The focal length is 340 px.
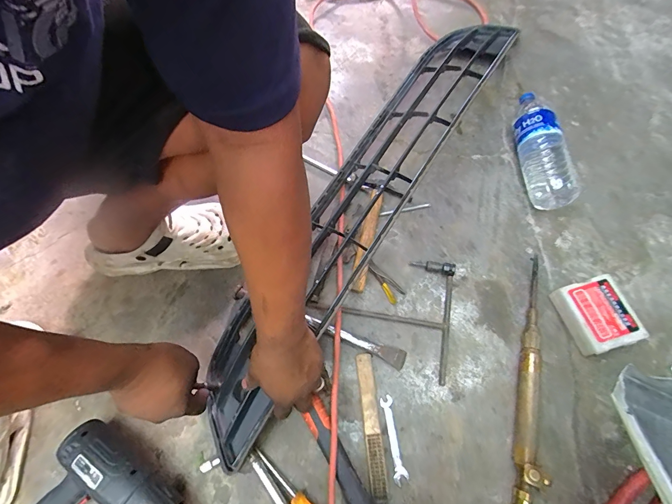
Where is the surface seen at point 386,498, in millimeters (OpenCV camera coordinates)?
(70, 343, 474)

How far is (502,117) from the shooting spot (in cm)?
74.0

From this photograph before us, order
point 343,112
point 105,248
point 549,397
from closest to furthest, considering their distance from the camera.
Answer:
point 549,397, point 105,248, point 343,112

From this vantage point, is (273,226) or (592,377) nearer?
(273,226)

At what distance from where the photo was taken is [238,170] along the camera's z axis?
275mm

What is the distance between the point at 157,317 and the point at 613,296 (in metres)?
0.769

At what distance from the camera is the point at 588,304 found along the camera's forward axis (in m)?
0.541

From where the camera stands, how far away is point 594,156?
0.714m

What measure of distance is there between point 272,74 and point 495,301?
0.515 meters

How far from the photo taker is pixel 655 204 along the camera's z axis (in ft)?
2.150

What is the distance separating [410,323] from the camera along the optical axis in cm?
57.6

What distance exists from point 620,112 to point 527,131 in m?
0.310

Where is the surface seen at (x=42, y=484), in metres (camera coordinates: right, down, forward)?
(-0.444, 0.351, 0.513)

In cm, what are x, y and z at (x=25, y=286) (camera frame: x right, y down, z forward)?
(-59.1, 6.6, 64.6)

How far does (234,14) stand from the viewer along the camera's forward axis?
20.4cm

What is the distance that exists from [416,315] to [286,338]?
0.272 m

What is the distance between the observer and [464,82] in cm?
75.6

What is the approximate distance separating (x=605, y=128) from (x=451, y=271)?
501 millimetres

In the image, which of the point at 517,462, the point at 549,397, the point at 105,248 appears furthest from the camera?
the point at 105,248

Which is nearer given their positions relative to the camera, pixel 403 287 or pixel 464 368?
pixel 464 368

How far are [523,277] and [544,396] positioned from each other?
0.636ft

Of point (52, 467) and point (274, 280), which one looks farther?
point (52, 467)

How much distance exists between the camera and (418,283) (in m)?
0.600
